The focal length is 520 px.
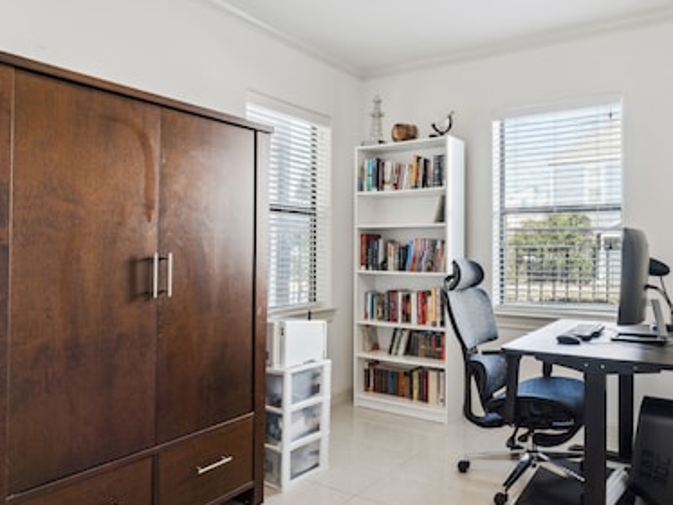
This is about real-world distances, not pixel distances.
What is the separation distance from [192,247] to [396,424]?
6.98ft

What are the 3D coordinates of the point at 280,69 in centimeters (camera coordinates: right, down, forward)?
(-37, -129, 373)

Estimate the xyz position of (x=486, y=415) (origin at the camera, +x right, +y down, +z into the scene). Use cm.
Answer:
(76, 82, 254)

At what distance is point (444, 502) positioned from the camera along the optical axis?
2433mm

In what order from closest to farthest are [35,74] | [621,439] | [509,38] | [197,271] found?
1. [35,74]
2. [197,271]
3. [621,439]
4. [509,38]

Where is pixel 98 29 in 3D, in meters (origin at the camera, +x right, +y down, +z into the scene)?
(-1.15, -1.10, 2.71)

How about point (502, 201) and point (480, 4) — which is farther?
point (502, 201)

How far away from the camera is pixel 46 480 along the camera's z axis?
1.80 m

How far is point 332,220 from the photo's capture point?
413cm

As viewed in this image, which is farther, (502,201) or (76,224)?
(502,201)

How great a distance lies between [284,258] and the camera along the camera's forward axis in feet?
12.4

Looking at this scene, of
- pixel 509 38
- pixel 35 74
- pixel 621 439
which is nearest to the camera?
pixel 35 74

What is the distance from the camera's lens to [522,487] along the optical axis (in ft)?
8.26

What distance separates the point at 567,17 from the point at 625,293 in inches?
81.7

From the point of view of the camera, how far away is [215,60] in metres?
3.28

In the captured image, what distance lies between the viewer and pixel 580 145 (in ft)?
11.4

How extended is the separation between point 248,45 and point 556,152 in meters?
2.24

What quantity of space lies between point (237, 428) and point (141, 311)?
730 mm

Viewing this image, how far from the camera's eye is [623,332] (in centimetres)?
252

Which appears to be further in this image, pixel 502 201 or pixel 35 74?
pixel 502 201

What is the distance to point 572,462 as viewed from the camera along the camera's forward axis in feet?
8.66

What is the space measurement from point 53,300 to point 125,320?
26cm

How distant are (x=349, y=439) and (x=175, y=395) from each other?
1517 mm
